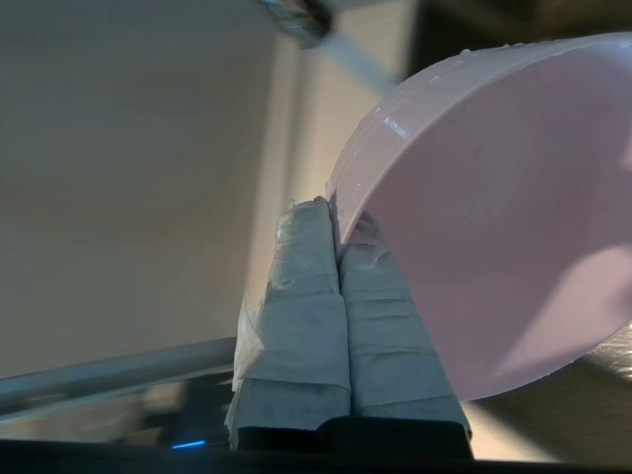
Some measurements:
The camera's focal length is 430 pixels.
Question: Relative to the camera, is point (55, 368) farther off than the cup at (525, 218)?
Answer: Yes

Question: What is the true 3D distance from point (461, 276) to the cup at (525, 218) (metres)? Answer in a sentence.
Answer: Point (461, 276) and the cup at (525, 218) are 0.038 metres apart.

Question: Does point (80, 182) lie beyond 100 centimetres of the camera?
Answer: No

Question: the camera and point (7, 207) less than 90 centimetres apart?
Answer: Yes

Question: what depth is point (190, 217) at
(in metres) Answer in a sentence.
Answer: Seen from the camera, point (190, 217) lies at a depth of 0.577 metres.

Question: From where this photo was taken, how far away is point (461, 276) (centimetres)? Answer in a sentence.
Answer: Measured from the camera, point (461, 276) is 20.3 centimetres away.

